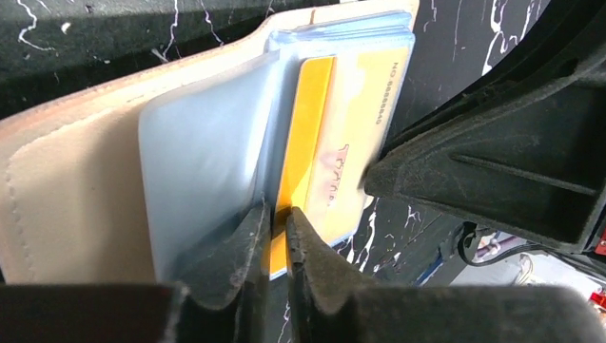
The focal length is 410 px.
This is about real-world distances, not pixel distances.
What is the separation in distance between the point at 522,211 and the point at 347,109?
3.07 inches

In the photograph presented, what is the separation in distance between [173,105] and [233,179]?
3.6 centimetres

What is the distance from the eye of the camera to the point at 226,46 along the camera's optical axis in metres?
0.113

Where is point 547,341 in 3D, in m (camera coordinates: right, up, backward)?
(0.018, -0.013, -0.032)

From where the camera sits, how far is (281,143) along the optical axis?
0.137 metres

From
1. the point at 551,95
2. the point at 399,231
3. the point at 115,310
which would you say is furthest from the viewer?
the point at 399,231

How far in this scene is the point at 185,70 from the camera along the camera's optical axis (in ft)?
0.348

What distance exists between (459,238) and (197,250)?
0.310m

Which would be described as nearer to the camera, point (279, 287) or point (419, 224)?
point (279, 287)

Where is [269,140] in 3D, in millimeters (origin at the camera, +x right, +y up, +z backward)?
(-11, 11, -137)

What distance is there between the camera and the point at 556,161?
15.1cm

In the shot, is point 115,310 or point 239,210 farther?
point 239,210

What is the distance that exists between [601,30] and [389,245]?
0.559ft

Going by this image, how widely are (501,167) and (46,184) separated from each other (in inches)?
5.71

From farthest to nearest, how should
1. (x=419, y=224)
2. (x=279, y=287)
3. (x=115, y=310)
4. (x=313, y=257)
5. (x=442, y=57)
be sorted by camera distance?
(x=419, y=224) > (x=442, y=57) > (x=279, y=287) > (x=313, y=257) > (x=115, y=310)

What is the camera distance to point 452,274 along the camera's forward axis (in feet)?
1.388

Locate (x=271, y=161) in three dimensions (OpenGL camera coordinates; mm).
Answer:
(-11, 3, -142)

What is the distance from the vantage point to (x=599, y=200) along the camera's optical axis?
0.467ft

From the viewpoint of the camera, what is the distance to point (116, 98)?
0.095 meters

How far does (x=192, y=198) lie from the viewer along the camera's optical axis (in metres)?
0.127

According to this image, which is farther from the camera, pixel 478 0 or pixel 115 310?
pixel 478 0

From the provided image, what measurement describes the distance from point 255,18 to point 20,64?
0.062 meters

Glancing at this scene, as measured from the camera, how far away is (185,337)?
0.116 ft
